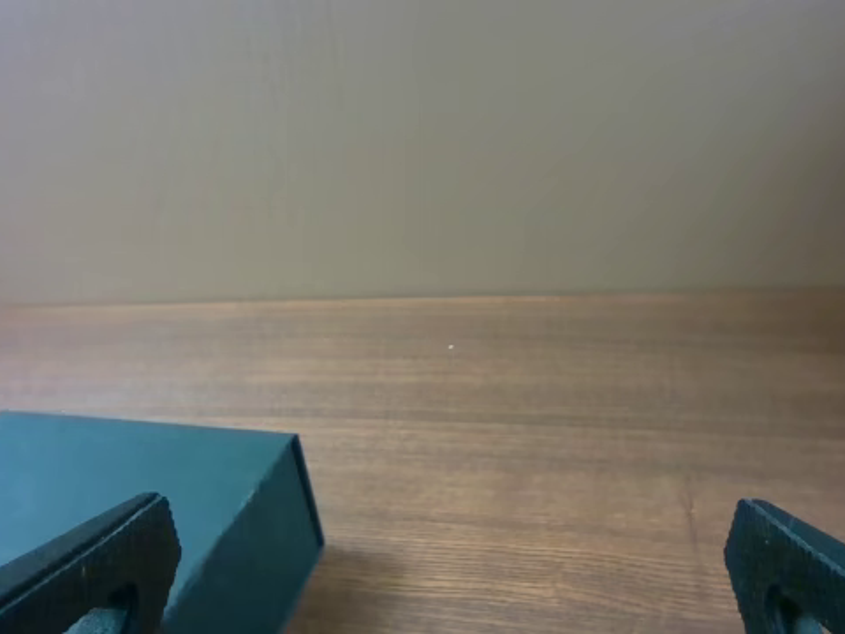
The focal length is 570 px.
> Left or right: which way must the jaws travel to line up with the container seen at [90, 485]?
left
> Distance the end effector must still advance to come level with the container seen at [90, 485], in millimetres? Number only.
141
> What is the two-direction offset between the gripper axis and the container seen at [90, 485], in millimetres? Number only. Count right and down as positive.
[-176, 116]
